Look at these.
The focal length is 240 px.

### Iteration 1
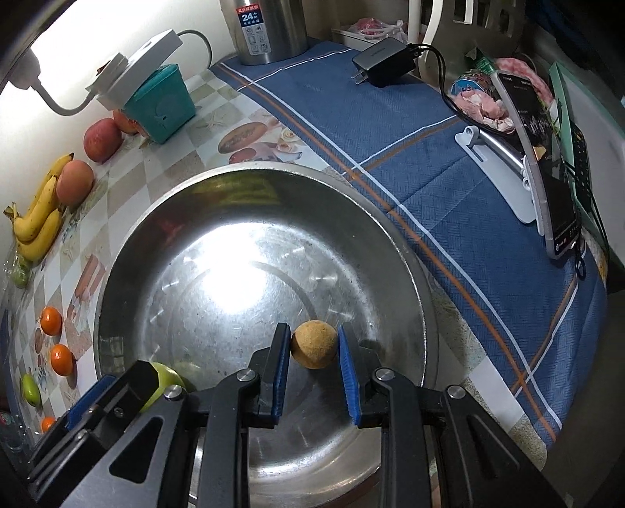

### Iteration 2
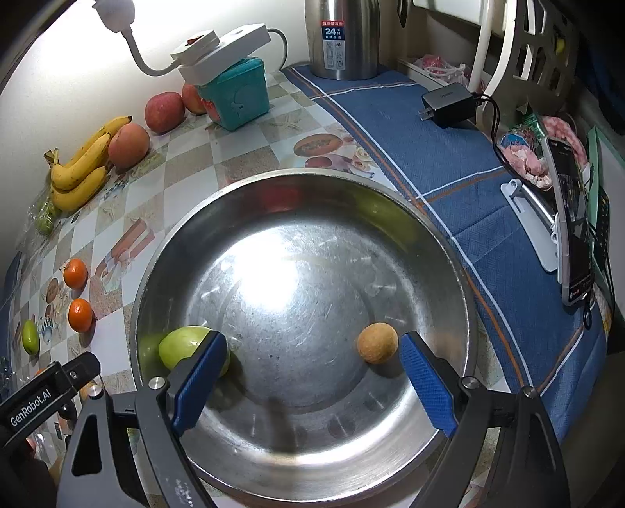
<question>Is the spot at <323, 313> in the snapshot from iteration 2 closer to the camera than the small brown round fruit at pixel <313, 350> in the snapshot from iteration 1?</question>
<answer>Nope</answer>

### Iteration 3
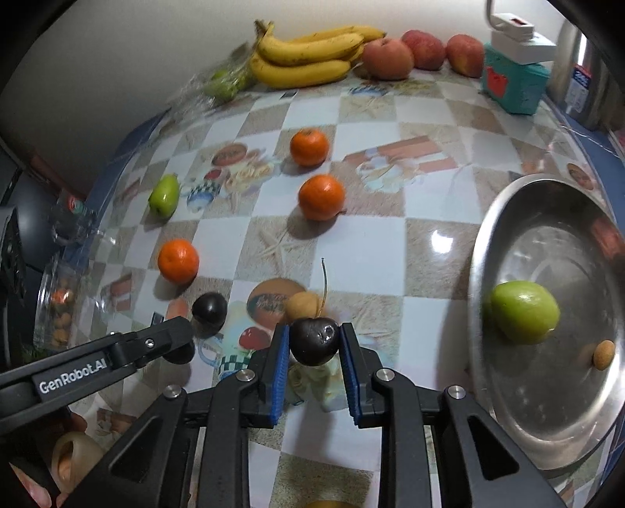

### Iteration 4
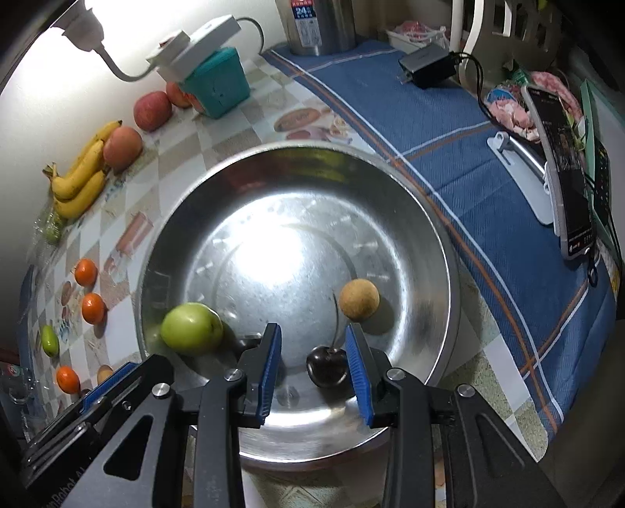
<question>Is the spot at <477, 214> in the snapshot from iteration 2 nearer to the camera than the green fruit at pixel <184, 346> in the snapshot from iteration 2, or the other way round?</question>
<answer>The green fruit at pixel <184, 346> in the snapshot from iteration 2</answer>
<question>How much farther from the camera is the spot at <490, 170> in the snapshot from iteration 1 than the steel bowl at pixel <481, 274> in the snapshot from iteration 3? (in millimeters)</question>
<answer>54 mm</answer>
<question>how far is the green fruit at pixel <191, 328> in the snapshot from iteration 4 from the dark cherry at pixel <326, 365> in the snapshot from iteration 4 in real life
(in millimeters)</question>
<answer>90 mm</answer>
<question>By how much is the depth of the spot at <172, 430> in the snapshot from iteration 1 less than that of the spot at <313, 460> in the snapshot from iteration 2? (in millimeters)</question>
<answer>72 mm</answer>
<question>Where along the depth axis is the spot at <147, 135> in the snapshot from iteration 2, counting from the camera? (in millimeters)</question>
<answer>261 mm</answer>
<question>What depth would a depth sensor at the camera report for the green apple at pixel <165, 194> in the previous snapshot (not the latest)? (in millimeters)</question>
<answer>230 mm</answer>
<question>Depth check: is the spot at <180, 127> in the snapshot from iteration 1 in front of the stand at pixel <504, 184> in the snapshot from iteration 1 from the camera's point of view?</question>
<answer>Nope</answer>
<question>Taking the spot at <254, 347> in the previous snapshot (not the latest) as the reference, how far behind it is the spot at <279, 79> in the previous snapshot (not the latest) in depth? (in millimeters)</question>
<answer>107 mm</answer>
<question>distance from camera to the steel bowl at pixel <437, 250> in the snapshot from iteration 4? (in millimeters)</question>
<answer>132 mm</answer>
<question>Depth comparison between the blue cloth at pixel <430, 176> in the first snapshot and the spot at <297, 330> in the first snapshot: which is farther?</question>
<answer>The blue cloth at pixel <430, 176> in the first snapshot</answer>
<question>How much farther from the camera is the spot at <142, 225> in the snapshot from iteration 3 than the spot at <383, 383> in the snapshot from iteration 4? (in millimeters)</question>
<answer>193 mm</answer>
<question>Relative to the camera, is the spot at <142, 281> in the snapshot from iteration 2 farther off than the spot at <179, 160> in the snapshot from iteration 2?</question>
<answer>Nope</answer>
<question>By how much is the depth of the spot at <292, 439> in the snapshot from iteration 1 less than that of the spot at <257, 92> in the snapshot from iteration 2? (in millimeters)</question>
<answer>117 mm</answer>
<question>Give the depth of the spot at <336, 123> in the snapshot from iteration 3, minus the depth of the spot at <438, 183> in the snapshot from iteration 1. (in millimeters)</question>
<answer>62 mm</answer>
